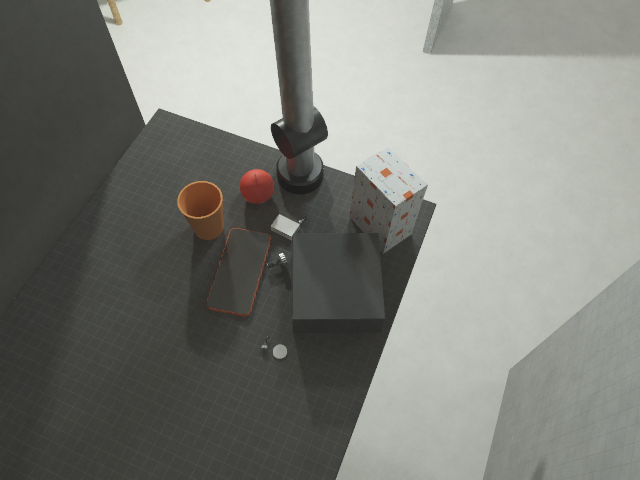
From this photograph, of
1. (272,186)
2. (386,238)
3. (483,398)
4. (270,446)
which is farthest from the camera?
(483,398)

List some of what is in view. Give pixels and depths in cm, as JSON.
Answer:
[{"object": "box", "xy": [386, 198], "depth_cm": 82.5}, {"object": "cup", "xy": [201, 205], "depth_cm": 95.2}]

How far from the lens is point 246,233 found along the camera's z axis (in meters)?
0.956

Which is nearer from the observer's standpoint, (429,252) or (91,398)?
(91,398)

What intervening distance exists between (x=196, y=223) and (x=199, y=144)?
238mm

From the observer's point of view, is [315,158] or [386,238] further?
[315,158]

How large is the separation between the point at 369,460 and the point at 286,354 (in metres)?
0.699

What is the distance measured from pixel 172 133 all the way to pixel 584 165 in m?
1.475

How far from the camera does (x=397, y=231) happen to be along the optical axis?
2.980 ft

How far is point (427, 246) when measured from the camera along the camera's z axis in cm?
171.9

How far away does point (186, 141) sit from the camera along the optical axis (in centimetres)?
106.5

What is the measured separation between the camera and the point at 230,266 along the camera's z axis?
0.923 m

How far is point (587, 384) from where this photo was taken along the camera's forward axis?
951mm

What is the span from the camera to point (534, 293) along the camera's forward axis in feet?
5.398

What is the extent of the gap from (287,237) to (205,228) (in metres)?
0.145

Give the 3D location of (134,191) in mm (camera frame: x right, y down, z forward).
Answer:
(-348, -91, 1005)

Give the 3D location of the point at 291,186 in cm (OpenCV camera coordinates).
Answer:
(-5.2, -9.8, 98.6)

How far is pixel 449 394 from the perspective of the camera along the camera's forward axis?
1490mm
